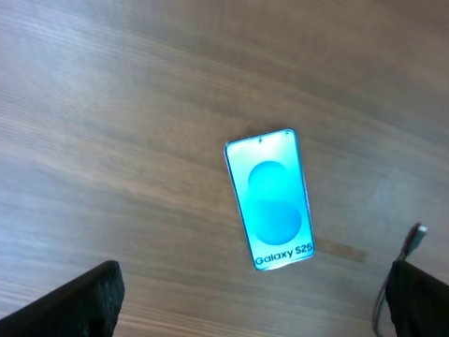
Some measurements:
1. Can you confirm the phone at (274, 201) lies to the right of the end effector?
yep
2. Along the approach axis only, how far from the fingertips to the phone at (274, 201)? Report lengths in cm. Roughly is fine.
19 cm
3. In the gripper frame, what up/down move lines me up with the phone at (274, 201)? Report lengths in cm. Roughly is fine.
down 9 cm
